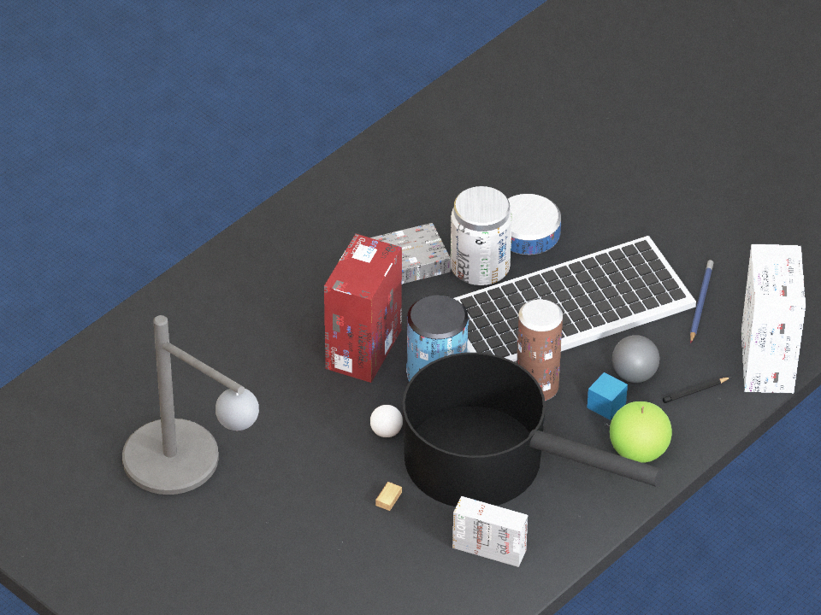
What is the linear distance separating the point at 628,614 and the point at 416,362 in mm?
1105

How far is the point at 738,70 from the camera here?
4341 millimetres

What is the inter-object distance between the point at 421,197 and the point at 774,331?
55.8 centimetres

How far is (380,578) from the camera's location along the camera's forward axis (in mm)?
3716

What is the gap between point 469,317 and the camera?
3989 millimetres

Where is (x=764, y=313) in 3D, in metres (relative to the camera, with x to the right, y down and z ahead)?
(0.425, 0.007, 3.824)

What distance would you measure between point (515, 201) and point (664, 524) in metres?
1.032

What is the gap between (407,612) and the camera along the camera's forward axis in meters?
3.681

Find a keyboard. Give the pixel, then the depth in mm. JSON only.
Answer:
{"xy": [581, 296], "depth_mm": 4015}

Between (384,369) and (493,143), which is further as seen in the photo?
(493,143)

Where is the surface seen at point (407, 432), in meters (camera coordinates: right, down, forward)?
(-0.004, 0.149, 3.773)

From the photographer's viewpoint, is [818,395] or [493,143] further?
[818,395]

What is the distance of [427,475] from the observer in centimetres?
377.8

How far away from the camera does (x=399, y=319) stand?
13.039ft

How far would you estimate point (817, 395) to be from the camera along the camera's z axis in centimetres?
517.9

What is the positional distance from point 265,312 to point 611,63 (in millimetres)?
661

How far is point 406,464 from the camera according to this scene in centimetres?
382.5
